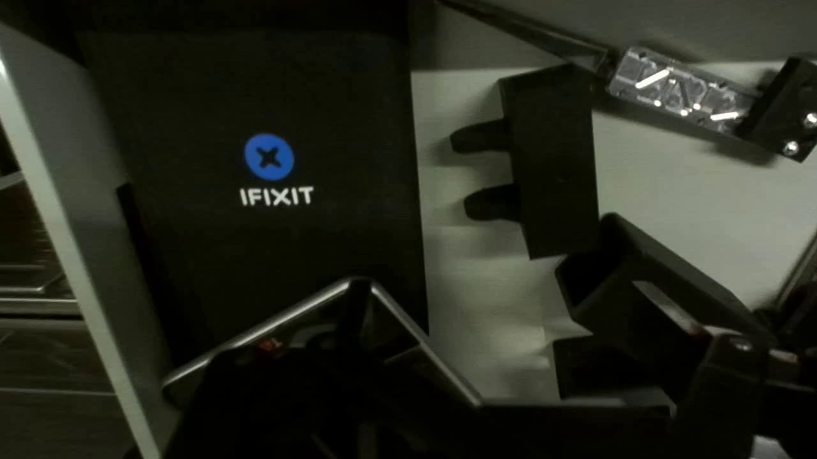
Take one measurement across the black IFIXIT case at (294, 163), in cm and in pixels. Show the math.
True span ≈ 12.6 cm
Edge pixels: (129, 175), (415, 156)
Span in pixels = √((415 - 129)² + (175 - 156)²) = 287 px
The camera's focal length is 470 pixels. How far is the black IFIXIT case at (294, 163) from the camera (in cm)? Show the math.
Depth = focal length × true span / span in pixels = 470 × 12.6 / 287 = 20.6 cm
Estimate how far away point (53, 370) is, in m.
0.393
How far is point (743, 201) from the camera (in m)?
0.225
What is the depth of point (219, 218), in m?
0.216
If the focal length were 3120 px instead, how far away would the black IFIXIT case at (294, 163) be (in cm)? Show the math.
Depth = focal length × true span / span in pixels = 3120 × 12.6 / 287 = 137.0 cm
